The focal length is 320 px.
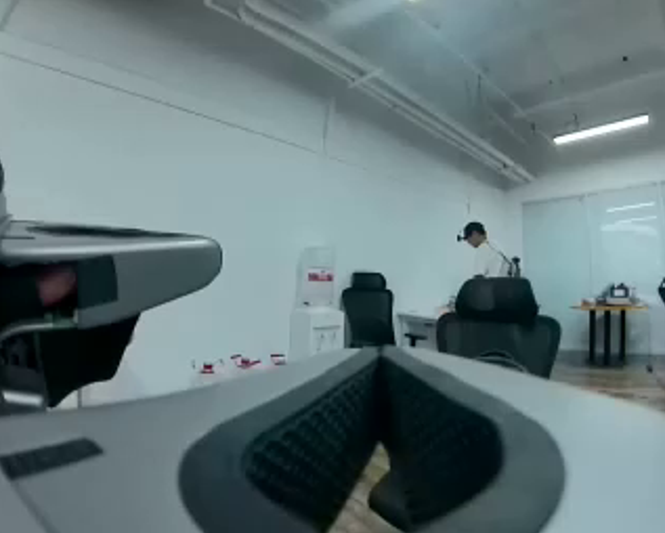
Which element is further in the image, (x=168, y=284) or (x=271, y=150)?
(x=271, y=150)

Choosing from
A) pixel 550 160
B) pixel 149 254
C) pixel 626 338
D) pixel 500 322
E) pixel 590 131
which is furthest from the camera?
pixel 550 160

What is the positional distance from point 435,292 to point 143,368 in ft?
8.981

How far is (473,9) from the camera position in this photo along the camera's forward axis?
2.119 meters

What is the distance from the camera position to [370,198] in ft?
9.347

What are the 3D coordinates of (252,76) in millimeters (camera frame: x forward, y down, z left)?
(2148, -1421, 657)

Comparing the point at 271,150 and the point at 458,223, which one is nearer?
the point at 271,150

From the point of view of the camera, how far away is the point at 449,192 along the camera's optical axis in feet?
11.729

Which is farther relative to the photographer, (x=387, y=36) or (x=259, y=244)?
(x=387, y=36)

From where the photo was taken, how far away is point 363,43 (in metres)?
2.630

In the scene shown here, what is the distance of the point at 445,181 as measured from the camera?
11.540 feet

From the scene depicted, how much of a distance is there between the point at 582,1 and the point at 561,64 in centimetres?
110.6

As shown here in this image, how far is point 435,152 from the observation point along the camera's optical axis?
343.4 centimetres

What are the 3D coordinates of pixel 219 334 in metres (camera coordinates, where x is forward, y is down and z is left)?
(2.106, 0.458, 0.742)

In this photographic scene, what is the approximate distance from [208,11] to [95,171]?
4.731 ft

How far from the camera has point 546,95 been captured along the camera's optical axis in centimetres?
310.2

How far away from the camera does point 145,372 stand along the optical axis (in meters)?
1.845

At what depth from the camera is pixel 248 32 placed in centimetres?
208.2

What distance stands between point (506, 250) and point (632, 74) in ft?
9.714

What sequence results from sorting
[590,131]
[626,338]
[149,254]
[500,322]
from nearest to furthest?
[149,254], [500,322], [590,131], [626,338]

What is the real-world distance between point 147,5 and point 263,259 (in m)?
2.017

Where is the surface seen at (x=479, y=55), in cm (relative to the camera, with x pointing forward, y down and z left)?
(272.7, -228.0, -158.5)

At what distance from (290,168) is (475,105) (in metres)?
2.969
